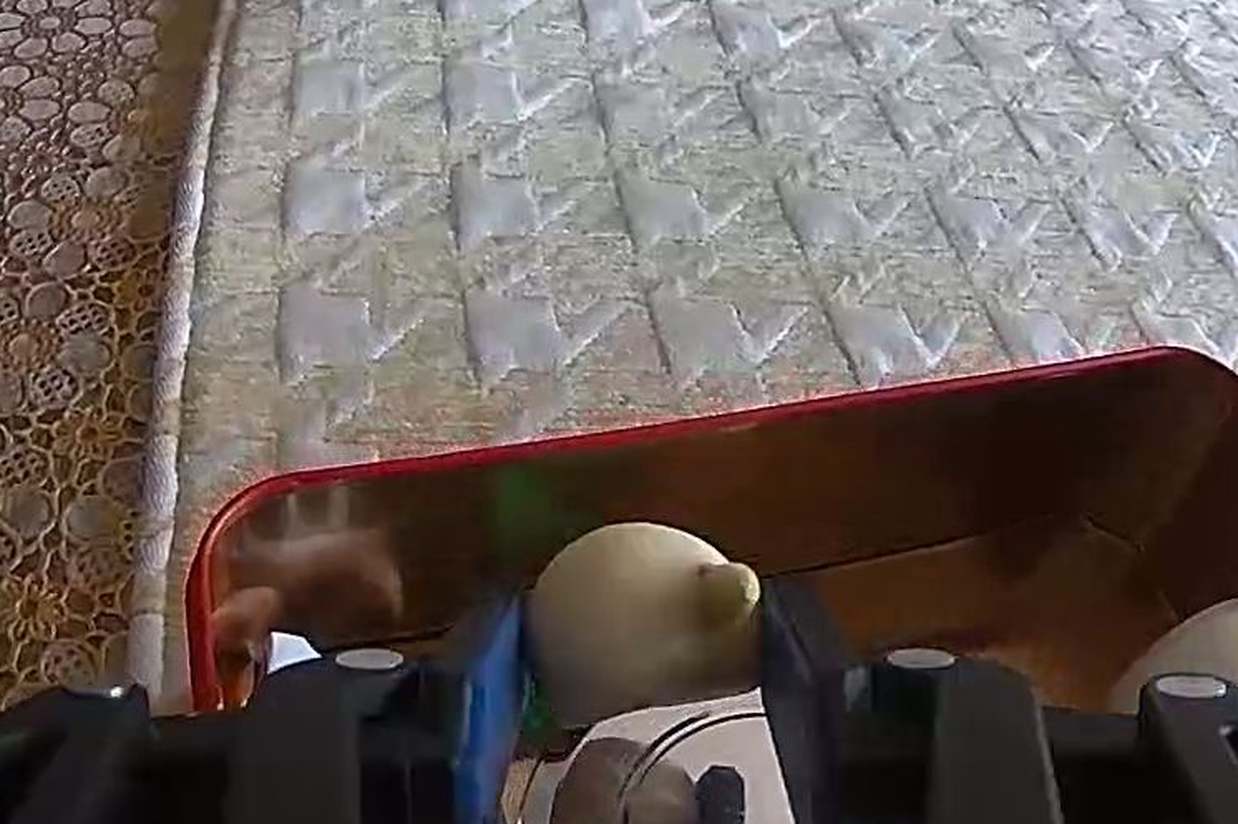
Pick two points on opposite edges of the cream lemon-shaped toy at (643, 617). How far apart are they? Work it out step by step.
Real size ≈ 2.2 cm
Opposite edges: (624, 525), (662, 703)
Size in pixels = √((662 − 624)² + (703 − 525)²) = 182 px
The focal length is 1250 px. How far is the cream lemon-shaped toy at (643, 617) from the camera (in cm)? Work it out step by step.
Distance from the camera = focal length × real size / size in pixels = 1250 × 2.2 / 182 = 15.1 cm
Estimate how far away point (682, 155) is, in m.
0.339
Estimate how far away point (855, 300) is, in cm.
30.4
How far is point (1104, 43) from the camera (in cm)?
41.9
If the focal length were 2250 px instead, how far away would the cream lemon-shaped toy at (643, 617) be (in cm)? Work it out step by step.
Distance from the camera = focal length × real size / size in pixels = 2250 × 2.2 / 182 = 27.2 cm
